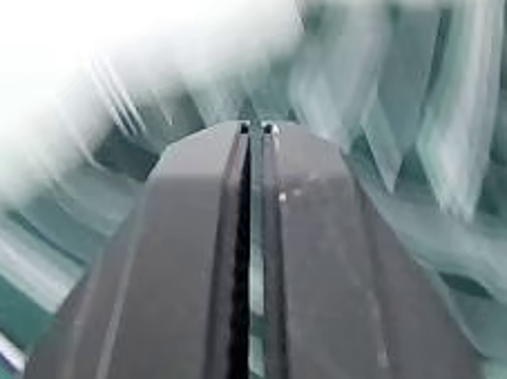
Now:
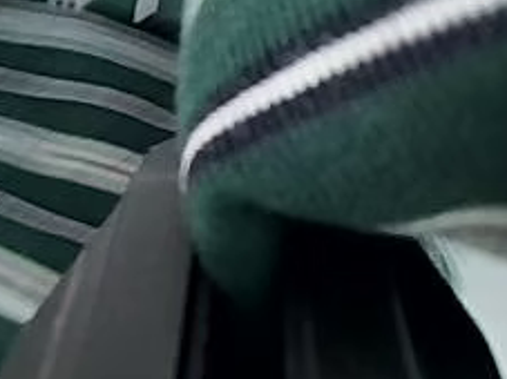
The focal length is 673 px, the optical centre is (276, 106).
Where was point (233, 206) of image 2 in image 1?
moved
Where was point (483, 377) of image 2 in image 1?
on the gripper
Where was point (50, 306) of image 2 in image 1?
on the gripper
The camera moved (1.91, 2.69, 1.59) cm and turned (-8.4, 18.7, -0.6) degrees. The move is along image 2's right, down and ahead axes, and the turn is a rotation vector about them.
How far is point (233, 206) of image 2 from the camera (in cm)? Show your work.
In image 1: it moved, so can't triangulate
Estimated depth ≈ 5.9 cm
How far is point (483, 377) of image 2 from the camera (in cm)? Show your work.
In image 1: it moves with the camera, so can't triangulate
Estimated depth ≈ 5.5 cm
